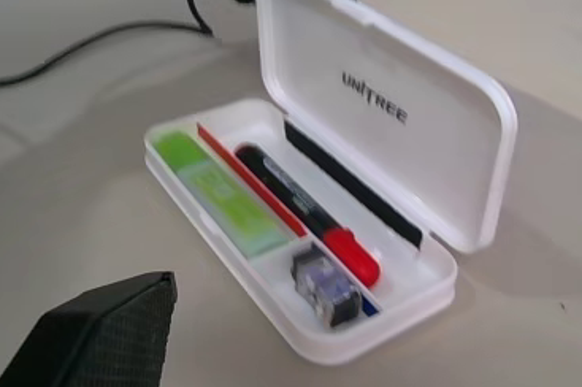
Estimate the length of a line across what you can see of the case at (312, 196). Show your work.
True size ≈ 13.9 cm
Endpoints: (248, 292), (419, 38)
Size in the image = √((419 - 248)² + (292 - 38)²) = 306 px
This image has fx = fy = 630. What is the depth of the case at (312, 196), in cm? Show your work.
Distance from the camera = focal length · true size / size in the image = 630 · 13.9 / 306 = 28.6 cm
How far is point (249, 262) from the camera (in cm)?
29.8
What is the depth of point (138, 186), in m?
0.368
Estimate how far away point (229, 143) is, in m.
0.390
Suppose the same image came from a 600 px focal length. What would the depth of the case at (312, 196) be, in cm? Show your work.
Distance from the camera = focal length · true size / size in the image = 600 · 13.9 / 306 = 27.3 cm
